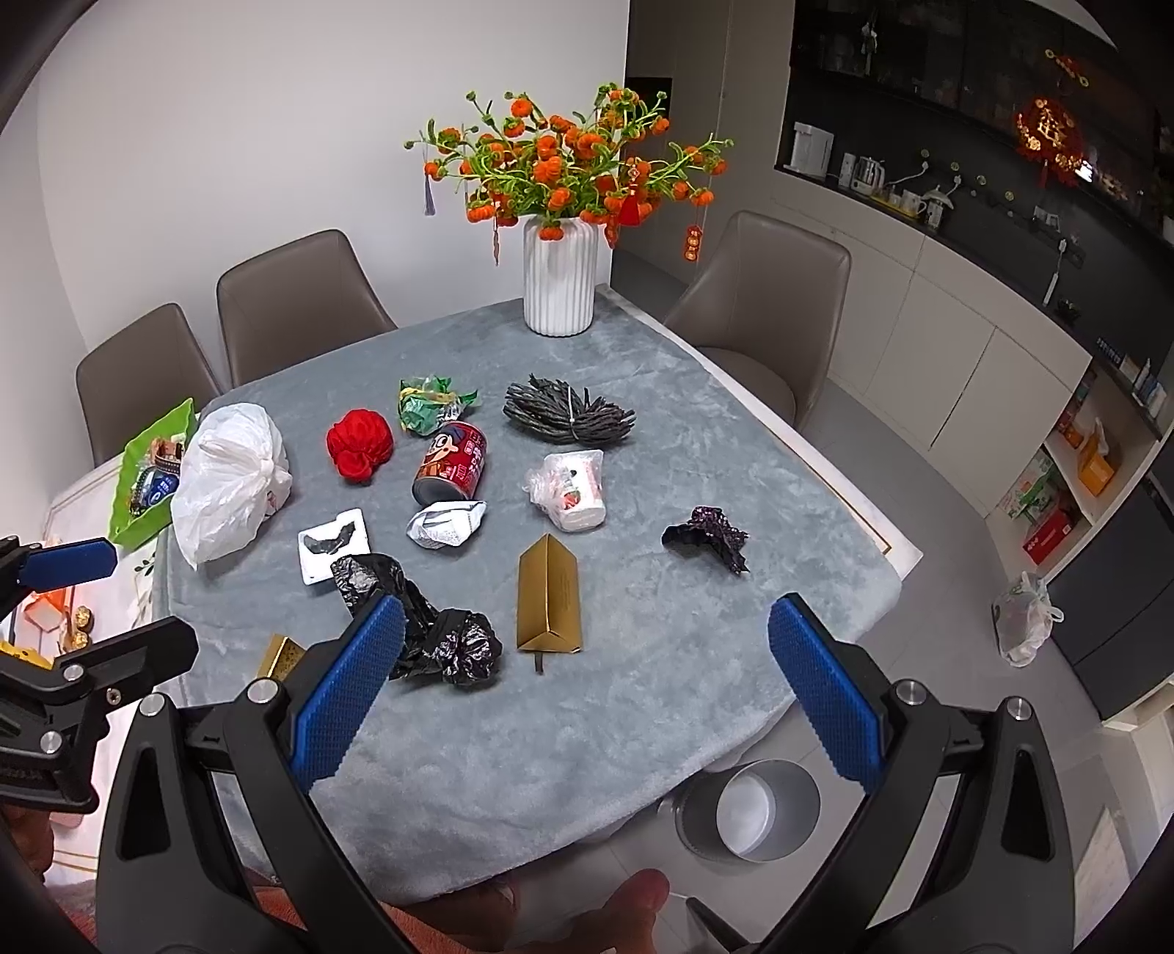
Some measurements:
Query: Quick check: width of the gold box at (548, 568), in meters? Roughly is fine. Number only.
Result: 0.05
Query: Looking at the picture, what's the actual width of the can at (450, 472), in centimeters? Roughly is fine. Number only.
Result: 6
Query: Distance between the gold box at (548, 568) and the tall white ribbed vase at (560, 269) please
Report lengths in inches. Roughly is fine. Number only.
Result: 18
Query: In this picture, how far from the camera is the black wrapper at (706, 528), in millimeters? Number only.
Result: 441
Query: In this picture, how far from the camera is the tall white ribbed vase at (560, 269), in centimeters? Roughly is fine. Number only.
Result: 64
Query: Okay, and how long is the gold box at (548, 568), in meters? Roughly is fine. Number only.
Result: 0.10
